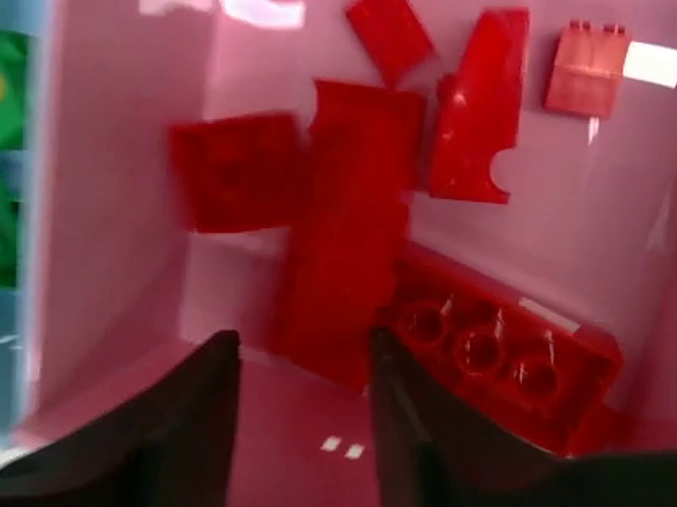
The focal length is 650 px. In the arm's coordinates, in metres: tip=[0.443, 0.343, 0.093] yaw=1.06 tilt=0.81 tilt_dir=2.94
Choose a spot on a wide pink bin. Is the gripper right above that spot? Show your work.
Wide pink bin: pixel (676, 222)
Spot straight below the gripper: (329, 324)
Offset right in the picture ~ 0.085 m
Offset up in the picture ~ 0.025 m
Picture right, in the arm's axes = (cos(yaw), sin(yaw)) = (cos(1.06), sin(1.06)) = (0.489, 0.872)
Picture up, in the arm's axes = (-sin(yaw), cos(yaw)) = (-0.872, 0.489)
Move = offset right * picture right + offset up * picture up = 0.085 * (0.489, 0.872) + 0.025 * (-0.872, 0.489) = (0.020, 0.086) m
New position = tip + move = (0.443, 0.343) + (0.020, 0.086) = (0.463, 0.429) m
Length of the move = sqrt(0.020**2 + 0.086**2) = 0.088 m
Lined up (within 0.02 m)? 0.088 >= 0.02, so no
